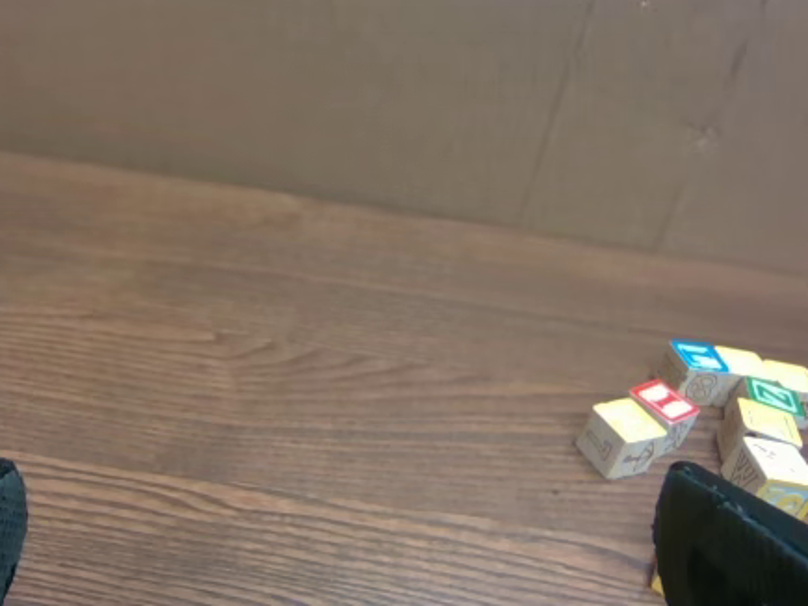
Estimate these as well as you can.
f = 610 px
Would pulling the red-bordered wooden cube at (675, 411) to the right bring it closer to the centre of the photo?
Answer: no
If this image were displayed mirrored, would the red-bordered wooden cube at (675, 411) show up on the left or right half?
Answer: left
If you swept your gaze across the photo from one side edge to the other, which edge, right or left, should you start from to reach the pale lettered cube at (621, 437) as early as possible?
Answer: right
